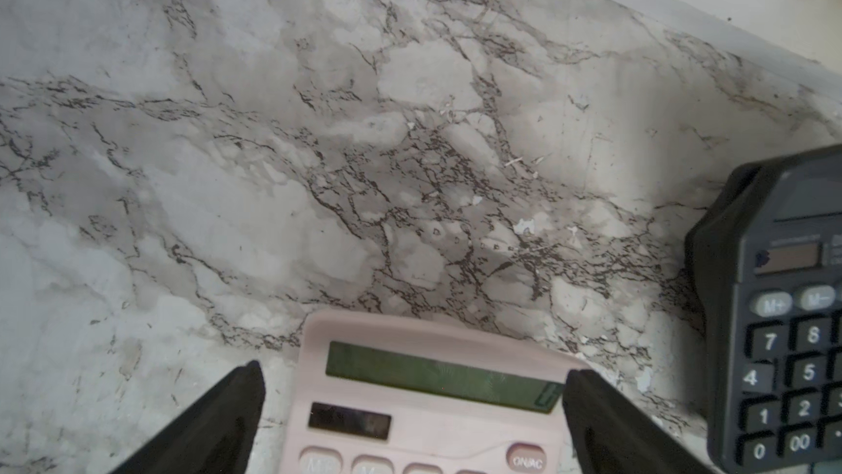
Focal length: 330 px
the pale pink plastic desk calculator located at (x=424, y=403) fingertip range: 4.9 cm
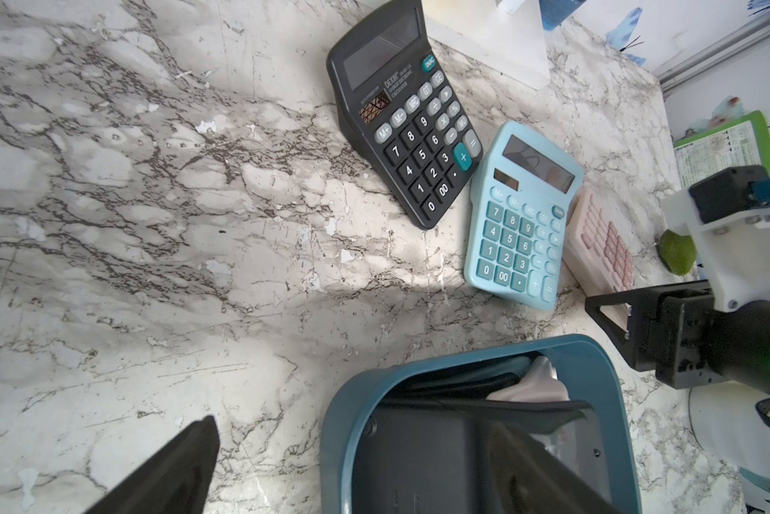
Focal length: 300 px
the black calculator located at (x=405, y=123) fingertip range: 22.0 cm
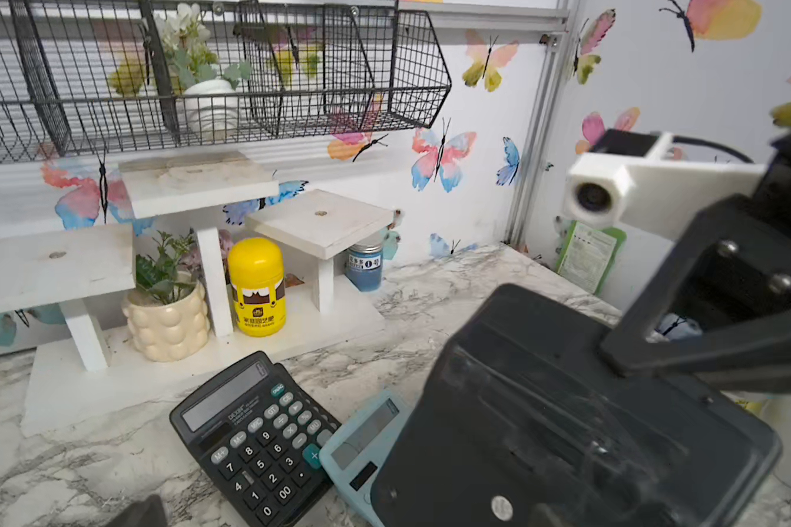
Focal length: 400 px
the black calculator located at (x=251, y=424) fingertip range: 32.6 cm
